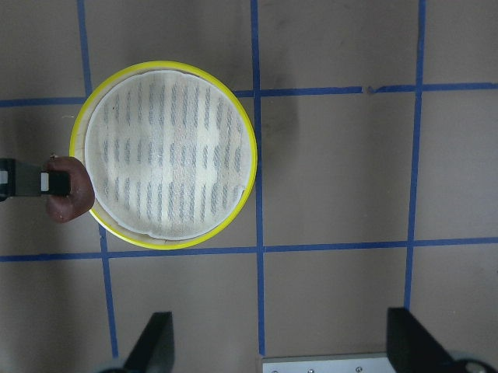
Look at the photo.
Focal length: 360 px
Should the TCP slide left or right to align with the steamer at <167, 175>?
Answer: Left.
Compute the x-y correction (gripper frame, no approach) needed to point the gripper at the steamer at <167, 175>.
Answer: 11.9 cm left and 4.5 cm up.
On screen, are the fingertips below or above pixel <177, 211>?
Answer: Below.
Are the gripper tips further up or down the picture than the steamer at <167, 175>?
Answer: Down.
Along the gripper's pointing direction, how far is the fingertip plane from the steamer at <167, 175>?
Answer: 30.3 cm.
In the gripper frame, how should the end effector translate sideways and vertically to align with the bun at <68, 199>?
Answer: 19.3 cm left and 2.8 cm up.
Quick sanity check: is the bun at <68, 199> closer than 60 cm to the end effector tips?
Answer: Yep.
